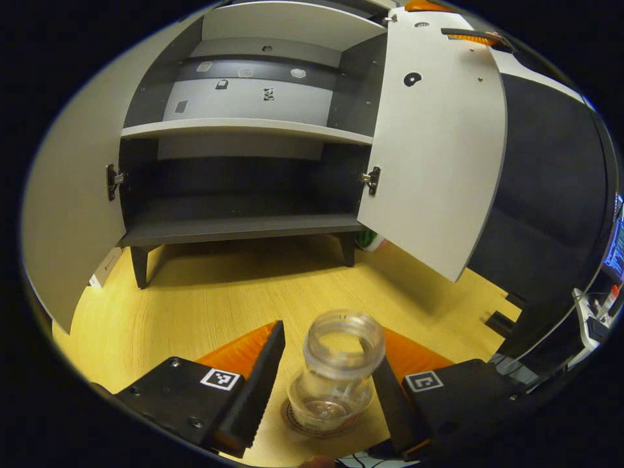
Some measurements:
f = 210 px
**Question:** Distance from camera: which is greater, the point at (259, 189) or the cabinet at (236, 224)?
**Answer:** point at (259, 189)

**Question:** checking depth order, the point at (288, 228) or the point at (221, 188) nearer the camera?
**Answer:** point at (288, 228)

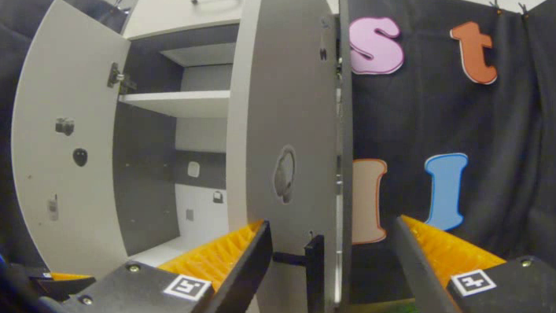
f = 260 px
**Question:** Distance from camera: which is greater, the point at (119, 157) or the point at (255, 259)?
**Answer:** point at (119, 157)

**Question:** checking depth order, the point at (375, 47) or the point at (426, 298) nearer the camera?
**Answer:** point at (426, 298)

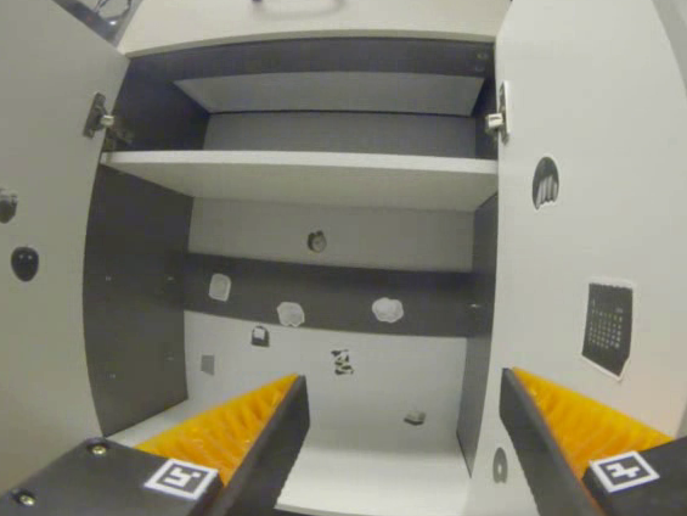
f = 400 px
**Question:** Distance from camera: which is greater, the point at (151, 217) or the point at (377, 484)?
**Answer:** point at (151, 217)

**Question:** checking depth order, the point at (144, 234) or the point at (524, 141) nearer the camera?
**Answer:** point at (524, 141)

